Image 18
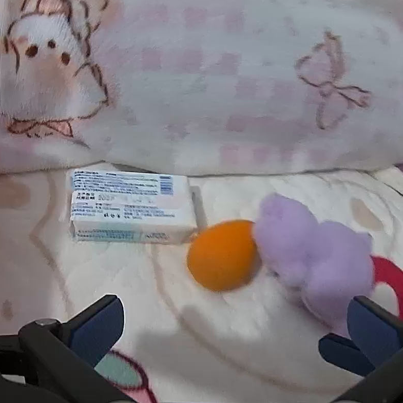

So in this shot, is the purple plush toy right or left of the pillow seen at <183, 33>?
right
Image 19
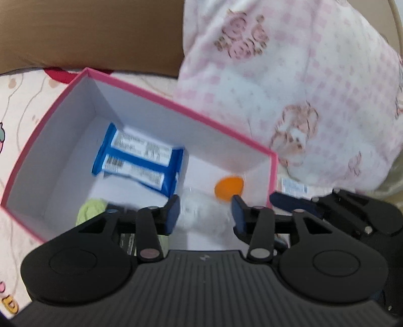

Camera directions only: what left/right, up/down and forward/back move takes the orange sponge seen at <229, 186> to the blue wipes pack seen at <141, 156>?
left by 128mm; up by 46mm; back by 24mm
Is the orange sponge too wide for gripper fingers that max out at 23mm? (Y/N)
Y
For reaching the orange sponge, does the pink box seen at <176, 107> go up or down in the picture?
down
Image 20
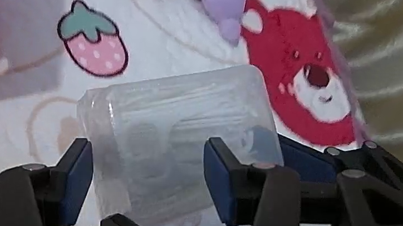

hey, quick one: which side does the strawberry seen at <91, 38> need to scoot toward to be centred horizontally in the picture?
right
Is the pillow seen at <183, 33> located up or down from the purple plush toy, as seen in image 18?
up
